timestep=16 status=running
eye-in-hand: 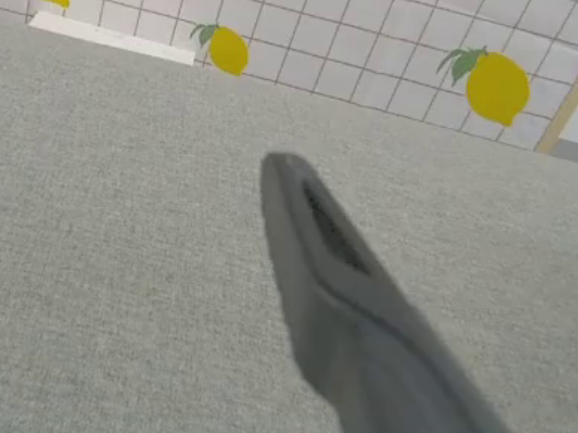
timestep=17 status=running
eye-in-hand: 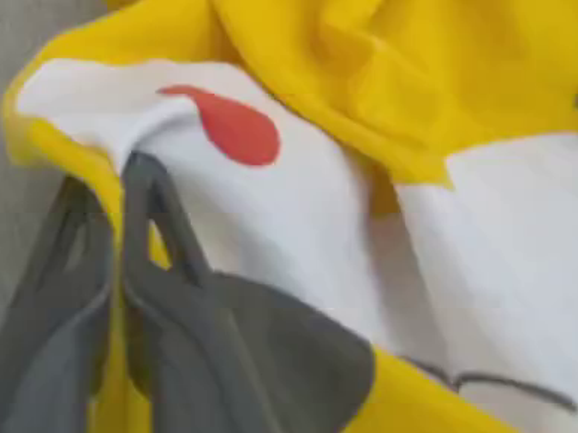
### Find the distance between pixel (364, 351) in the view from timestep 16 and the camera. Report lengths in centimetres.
8.5 cm.

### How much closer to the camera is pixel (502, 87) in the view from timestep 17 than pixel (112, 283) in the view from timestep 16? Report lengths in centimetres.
5.0 cm.

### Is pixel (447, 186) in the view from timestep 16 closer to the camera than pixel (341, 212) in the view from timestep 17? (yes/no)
No.

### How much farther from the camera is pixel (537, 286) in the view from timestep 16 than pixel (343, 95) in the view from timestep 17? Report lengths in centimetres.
15.7 cm.

